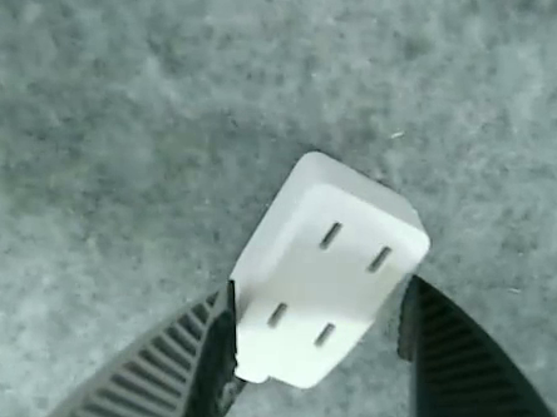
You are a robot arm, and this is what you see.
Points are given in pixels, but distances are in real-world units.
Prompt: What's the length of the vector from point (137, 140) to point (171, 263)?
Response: Straight line: 3.3 centimeters.

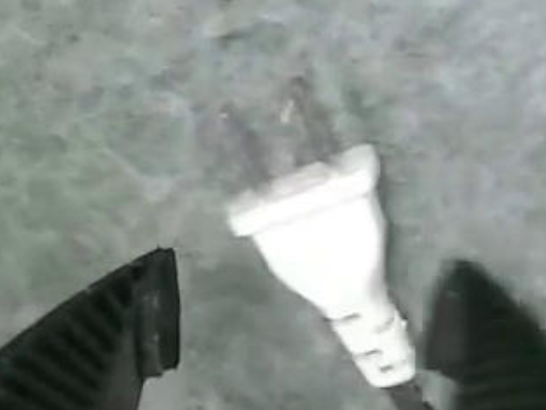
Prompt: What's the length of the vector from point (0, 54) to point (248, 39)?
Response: Straight line: 4.5 centimeters.

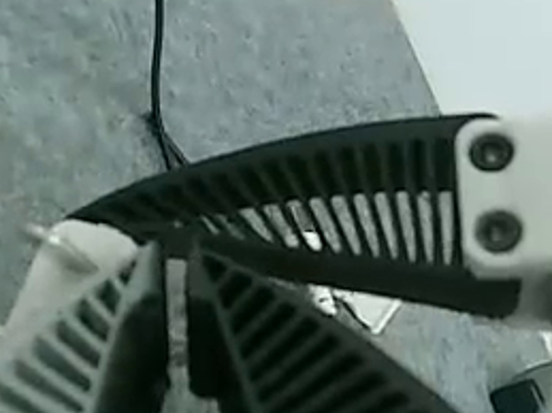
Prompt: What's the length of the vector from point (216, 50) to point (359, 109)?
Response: Straight line: 14.2 centimeters.

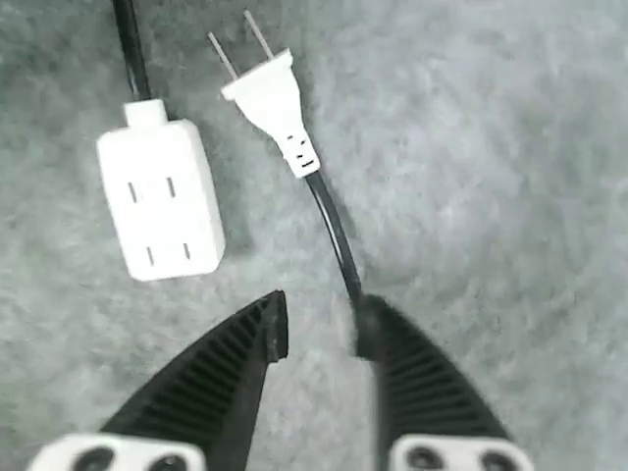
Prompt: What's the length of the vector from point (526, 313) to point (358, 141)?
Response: Straight line: 10.2 centimeters.

